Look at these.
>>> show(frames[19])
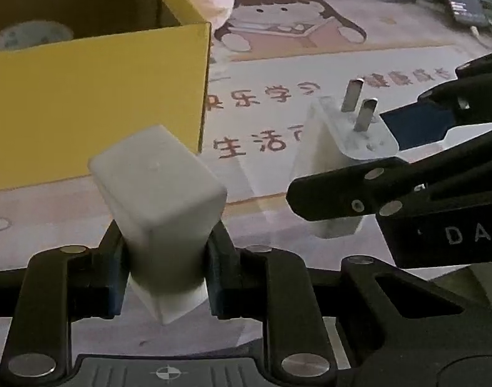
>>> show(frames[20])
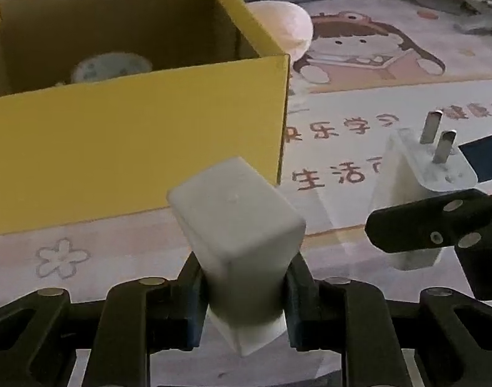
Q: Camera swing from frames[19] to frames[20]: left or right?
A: left
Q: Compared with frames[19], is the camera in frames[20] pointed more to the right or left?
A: left
